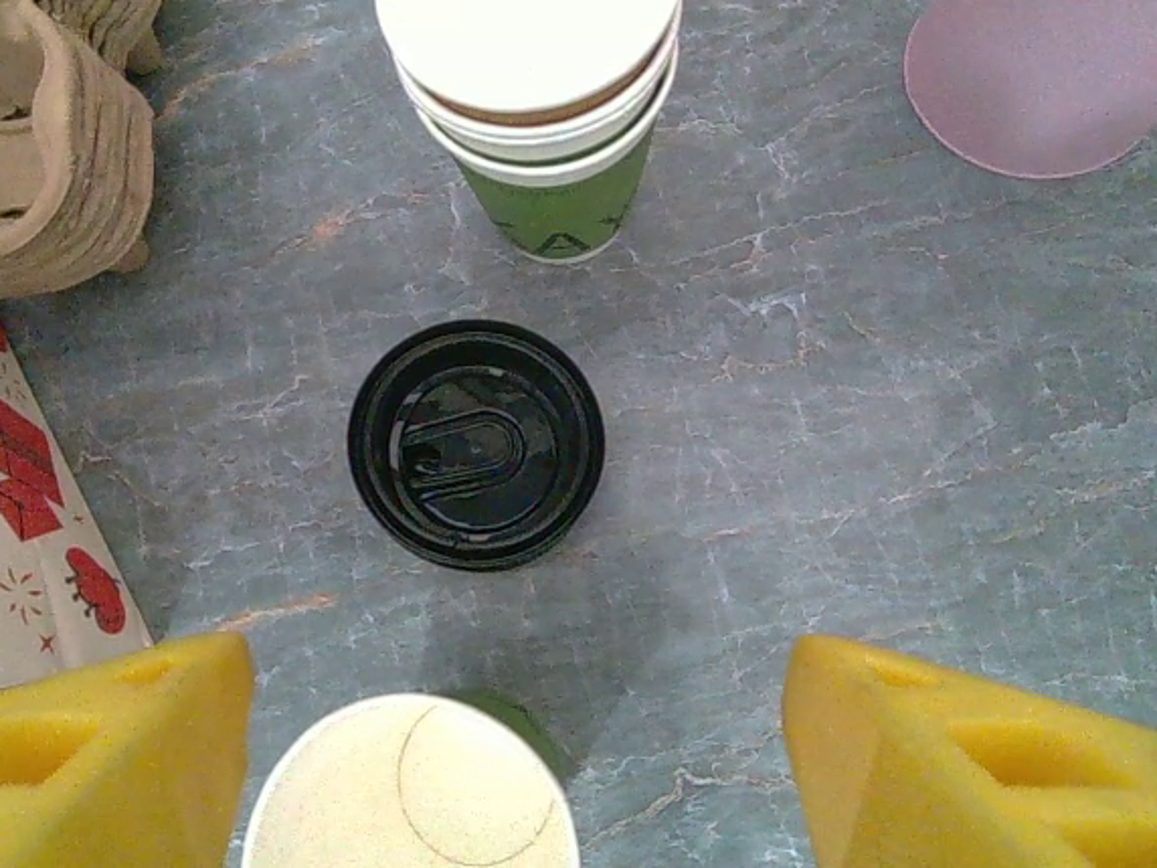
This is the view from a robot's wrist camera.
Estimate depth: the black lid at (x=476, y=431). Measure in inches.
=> The camera is 12 in from the black lid at (x=476, y=431).
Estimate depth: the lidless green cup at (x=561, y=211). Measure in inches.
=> The camera is 11 in from the lidless green cup at (x=561, y=211).
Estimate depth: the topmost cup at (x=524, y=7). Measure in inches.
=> The camera is 9 in from the topmost cup at (x=524, y=7).
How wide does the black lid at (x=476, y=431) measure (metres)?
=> My estimate is 0.09 m.
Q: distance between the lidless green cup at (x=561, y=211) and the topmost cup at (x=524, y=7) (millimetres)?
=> It comes to 78 mm.
